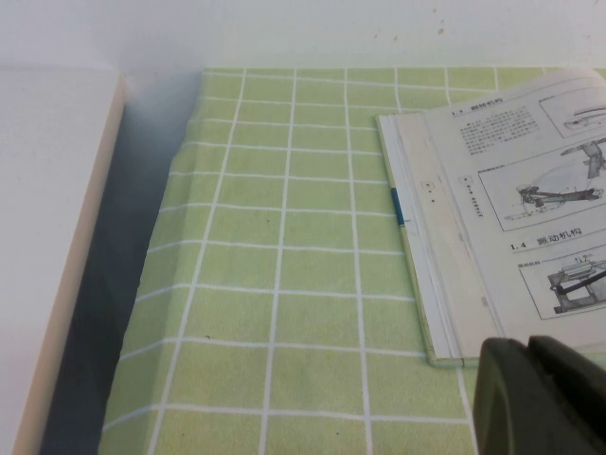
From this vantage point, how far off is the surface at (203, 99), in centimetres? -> about 51 centimetres
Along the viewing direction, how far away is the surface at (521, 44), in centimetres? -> about 55 centimetres
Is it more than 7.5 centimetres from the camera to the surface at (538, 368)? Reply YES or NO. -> YES
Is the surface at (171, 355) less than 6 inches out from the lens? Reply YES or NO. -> NO
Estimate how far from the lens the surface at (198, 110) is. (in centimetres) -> about 49 centimetres
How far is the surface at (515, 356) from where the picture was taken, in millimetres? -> about 100 millimetres
